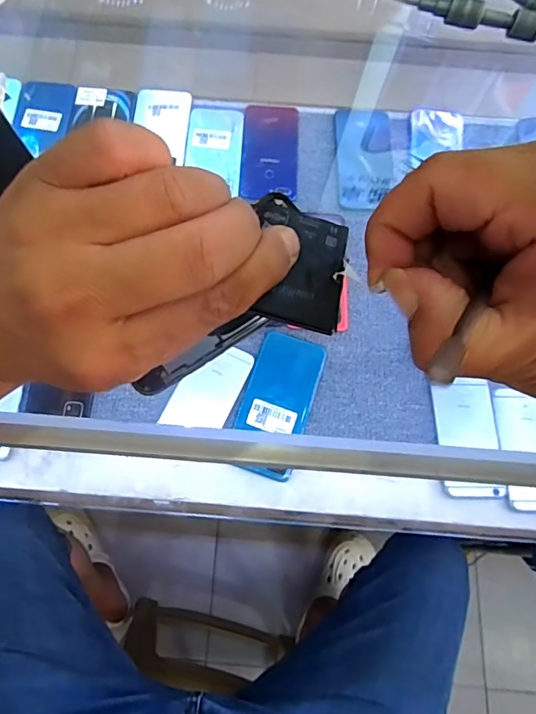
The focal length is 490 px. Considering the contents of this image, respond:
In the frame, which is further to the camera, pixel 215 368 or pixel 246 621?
pixel 246 621

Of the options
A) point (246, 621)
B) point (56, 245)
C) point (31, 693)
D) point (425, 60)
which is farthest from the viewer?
point (425, 60)

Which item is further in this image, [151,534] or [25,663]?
[151,534]

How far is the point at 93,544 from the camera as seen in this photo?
981mm

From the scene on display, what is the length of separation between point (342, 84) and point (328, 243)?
1706 millimetres

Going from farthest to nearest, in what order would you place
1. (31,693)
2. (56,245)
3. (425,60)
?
(425,60), (31,693), (56,245)

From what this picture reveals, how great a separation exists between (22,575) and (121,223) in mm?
552

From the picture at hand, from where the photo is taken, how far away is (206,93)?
69.2 cm

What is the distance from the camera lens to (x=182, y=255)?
0.155 metres

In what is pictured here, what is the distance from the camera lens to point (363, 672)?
549 millimetres

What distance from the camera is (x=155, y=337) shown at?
167 millimetres

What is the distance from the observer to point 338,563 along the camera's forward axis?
1042 millimetres

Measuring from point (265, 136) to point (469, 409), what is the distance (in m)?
0.429

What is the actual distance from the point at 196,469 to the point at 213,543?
2.075 ft

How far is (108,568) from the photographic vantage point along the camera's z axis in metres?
0.979

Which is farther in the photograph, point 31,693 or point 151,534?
point 151,534

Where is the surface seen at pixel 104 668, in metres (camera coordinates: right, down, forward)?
(-0.187, 0.356, 0.529)

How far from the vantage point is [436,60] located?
156.5 cm

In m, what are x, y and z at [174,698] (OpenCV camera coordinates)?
(-0.106, 0.381, 0.523)

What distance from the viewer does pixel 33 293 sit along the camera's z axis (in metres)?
0.152

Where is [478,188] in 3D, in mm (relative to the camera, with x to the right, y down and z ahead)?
(65, -52, 161)

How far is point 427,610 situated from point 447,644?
46 millimetres
